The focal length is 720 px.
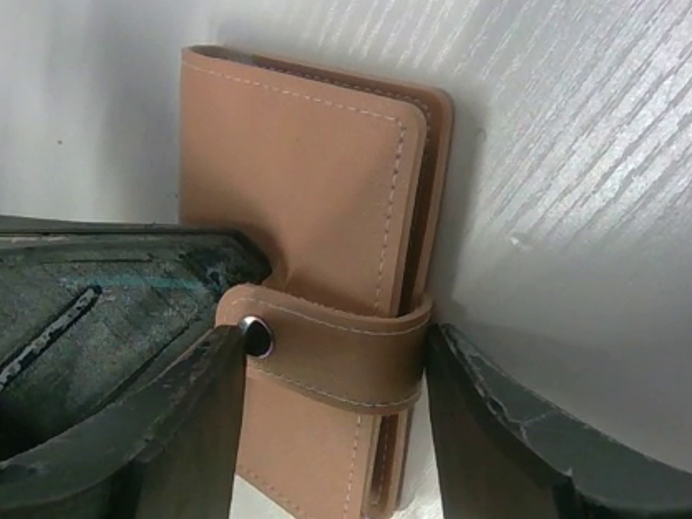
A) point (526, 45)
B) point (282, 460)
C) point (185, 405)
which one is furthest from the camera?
point (282, 460)

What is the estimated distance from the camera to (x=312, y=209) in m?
0.149

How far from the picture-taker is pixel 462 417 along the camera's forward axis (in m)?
0.101

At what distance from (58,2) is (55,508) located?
0.218 metres

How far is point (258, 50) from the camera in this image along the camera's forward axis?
0.170 meters

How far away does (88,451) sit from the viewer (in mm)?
81

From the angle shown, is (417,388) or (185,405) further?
(417,388)

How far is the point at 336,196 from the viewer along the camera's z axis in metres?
0.144

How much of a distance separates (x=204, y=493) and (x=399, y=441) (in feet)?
0.222

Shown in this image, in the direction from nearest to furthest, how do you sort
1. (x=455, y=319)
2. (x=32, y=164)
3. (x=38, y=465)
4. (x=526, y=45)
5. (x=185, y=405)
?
(x=38, y=465) → (x=185, y=405) → (x=526, y=45) → (x=455, y=319) → (x=32, y=164)

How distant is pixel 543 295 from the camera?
131 millimetres

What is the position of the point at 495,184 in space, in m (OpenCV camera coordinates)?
(0.028, -0.014, 0.133)

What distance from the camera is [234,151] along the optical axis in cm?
16.3

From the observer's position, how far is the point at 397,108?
128mm

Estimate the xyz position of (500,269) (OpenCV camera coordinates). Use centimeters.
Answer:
(2.9, 0.2, 13.6)

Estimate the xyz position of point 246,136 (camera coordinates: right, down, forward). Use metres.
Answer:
(-0.022, -0.027, 0.158)

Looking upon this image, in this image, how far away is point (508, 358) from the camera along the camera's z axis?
140mm

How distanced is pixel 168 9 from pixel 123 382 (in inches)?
3.92

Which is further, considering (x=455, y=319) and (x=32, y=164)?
(x=32, y=164)

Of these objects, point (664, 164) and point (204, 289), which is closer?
point (664, 164)

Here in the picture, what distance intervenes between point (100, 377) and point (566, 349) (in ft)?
0.328

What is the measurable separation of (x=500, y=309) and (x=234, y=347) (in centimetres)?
5.1

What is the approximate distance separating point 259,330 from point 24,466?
73 mm
